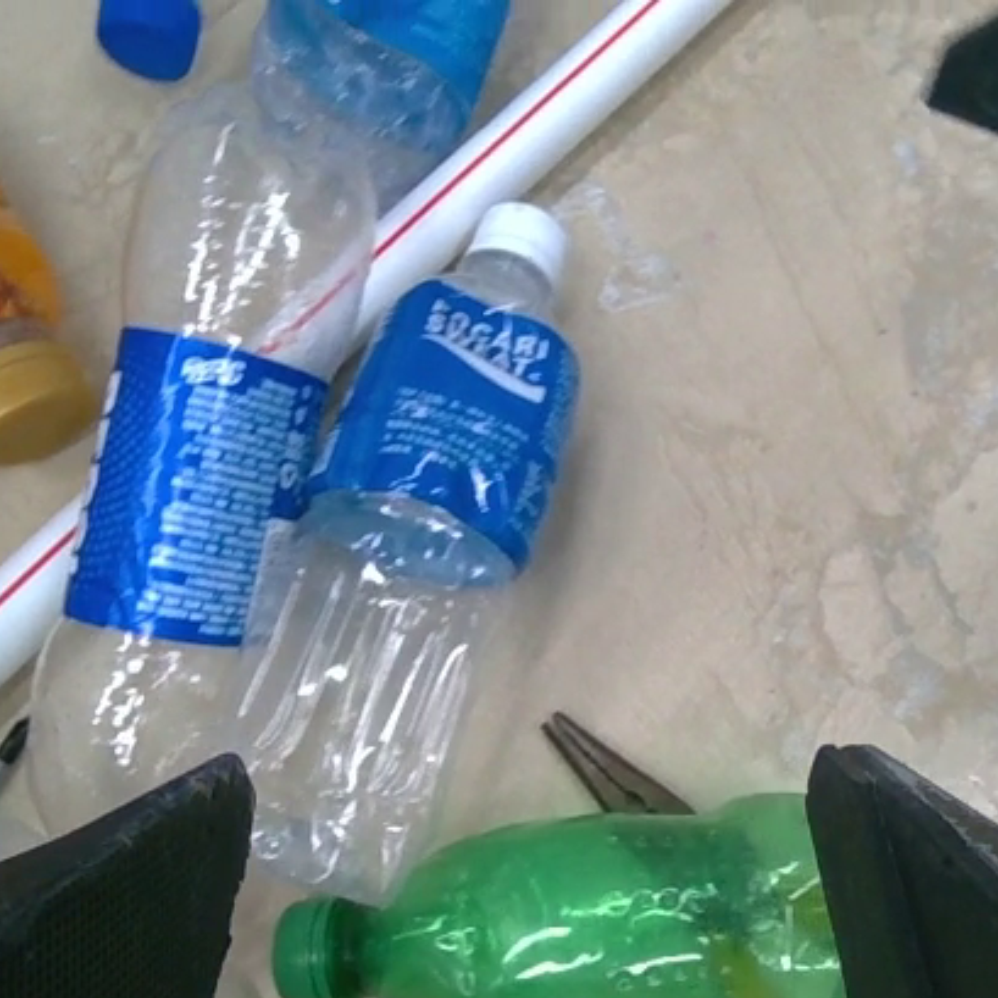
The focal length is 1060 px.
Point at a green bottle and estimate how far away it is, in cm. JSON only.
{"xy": [606, 928], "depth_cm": 26.6}
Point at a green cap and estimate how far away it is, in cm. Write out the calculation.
Location: (318, 926)
Edge pixels: (272, 952), (352, 954)
Size in the image = √((352 − 272)² + (954 − 952)²) = 80 px
Actual size ≈ 2.3 cm
Depth = focal length × actual size / size in the image = 1060 × 2.3 / 80 = 30.5 cm
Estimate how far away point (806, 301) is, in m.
0.371
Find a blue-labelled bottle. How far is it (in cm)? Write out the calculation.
Location: (447, 440)
Edge pixels: (309, 507), (511, 580)
Size in the image = √((511 − 309)² + (580 − 507)²) = 215 px
Actual size ≈ 5.7 cm
Depth = focal length × actual size / size in the image = 1060 × 5.7 / 215 = 28.1 cm
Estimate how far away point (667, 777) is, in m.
0.332
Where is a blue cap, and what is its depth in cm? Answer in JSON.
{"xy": [152, 50], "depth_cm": 33.6}
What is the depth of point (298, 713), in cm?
26.3
